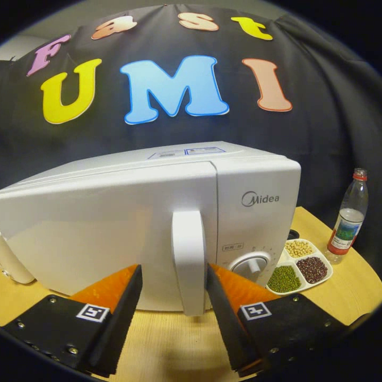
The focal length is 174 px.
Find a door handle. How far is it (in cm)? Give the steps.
Position in the image: (189, 260)
Edge pixels: (173, 264), (206, 262)
Span in pixels = √((206 − 173)² + (264 − 262)²) = 33 px
True span ≈ 2.0 cm
Distance = focal length × true span / span in pixels = 174 × 2.0 / 33 = 10.5 cm
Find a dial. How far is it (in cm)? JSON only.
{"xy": [251, 264], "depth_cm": 13.2}
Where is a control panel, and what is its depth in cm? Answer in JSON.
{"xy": [258, 213], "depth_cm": 11.5}
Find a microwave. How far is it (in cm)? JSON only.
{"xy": [149, 223], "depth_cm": 12.3}
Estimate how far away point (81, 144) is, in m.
0.549
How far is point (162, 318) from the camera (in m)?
0.197
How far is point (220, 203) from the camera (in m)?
0.113
